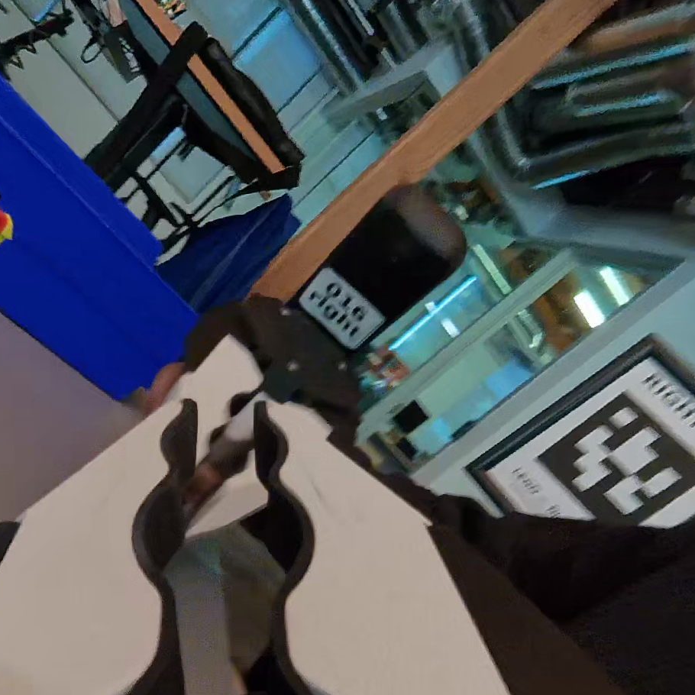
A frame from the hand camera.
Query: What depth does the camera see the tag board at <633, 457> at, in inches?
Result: 36 inches
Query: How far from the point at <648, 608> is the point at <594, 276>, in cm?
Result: 435 centimetres
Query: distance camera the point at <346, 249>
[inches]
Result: 12 inches
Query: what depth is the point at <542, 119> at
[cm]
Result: 415 centimetres
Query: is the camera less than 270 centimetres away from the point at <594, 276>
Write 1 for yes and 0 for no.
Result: 0
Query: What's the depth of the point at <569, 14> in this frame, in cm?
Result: 306 centimetres
